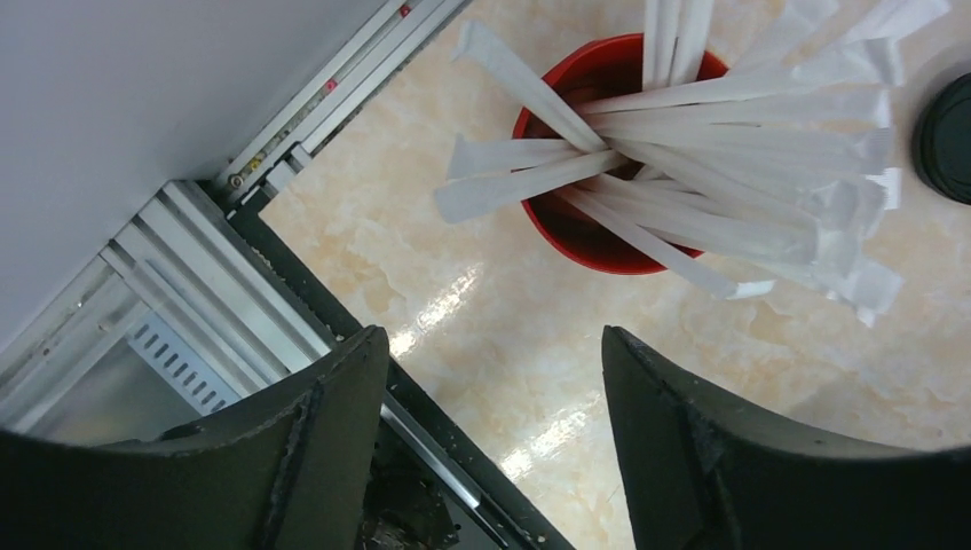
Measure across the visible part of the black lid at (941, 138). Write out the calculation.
Actual size ≈ 6.7 cm
Endpoints: (941, 92), (941, 194)
Apparent size = 194 - 92 = 102 px
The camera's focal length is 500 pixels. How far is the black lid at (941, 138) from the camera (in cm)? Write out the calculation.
Depth = focal length * actual size / apparent size = 500 * 6.7 / 102 = 32.8 cm
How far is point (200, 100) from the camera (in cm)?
32.4
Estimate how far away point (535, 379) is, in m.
0.40
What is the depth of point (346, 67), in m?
0.39
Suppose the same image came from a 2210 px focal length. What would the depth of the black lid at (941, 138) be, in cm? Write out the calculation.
Depth = focal length * actual size / apparent size = 2210 * 6.7 / 102 = 145.2 cm
